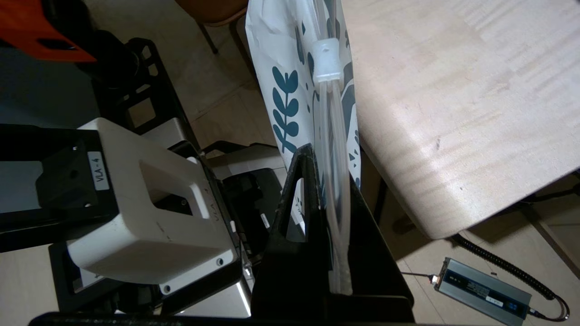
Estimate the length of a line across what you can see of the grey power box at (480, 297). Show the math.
True size ≈ 10.7 cm
Opposite edges: (475, 309), (490, 276)
Size in the image = √((490 − 475)² + (309 − 276)²) = 36 px
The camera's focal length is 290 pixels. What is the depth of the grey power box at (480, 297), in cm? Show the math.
Distance from the camera = focal length × true size ÷ size in the image = 290 × 10.7 ÷ 36 = 86.2 cm
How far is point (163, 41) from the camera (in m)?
1.471
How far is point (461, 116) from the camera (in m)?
0.254
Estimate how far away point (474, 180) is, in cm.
24.0
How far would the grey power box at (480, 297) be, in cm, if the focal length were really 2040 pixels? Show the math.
Distance from the camera = focal length × true size ÷ size in the image = 2040 × 10.7 ÷ 36 = 606.3 cm
